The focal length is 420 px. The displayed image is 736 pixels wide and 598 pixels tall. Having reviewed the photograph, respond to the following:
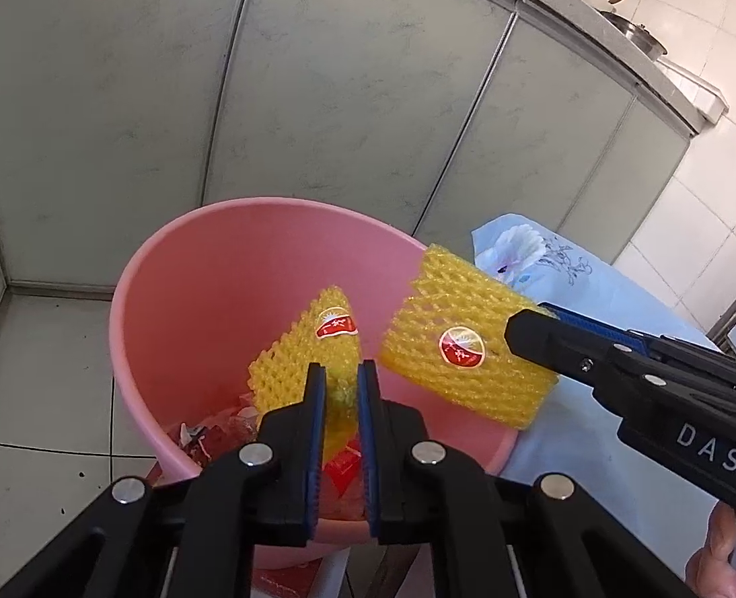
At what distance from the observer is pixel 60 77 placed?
37.0cm

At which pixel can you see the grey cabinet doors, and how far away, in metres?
[112, 84], 0.411 metres

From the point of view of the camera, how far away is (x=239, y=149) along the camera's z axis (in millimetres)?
550

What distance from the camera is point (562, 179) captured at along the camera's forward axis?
2.616 ft

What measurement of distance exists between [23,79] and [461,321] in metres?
0.596

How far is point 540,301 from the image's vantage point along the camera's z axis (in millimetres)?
299

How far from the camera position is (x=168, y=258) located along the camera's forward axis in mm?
212

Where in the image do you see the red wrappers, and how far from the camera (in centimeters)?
(213,437), 32.2 centimeters

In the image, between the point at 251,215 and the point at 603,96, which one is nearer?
the point at 251,215

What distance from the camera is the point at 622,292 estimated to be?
37.8 cm

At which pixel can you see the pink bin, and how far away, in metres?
(186, 286), 0.239 metres

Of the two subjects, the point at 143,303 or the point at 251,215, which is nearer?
the point at 143,303

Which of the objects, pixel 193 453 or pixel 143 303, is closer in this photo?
pixel 143 303

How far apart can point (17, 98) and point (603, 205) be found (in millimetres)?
1202

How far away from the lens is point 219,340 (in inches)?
11.97

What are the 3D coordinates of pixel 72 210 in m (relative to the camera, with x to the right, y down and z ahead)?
(-0.457, -0.130, 0.514)

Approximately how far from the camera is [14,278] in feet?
1.806

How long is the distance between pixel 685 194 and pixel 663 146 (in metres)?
0.178

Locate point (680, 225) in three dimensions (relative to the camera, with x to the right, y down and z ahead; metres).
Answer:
(0.888, -0.189, 0.916)

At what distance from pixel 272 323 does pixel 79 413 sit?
0.451 meters
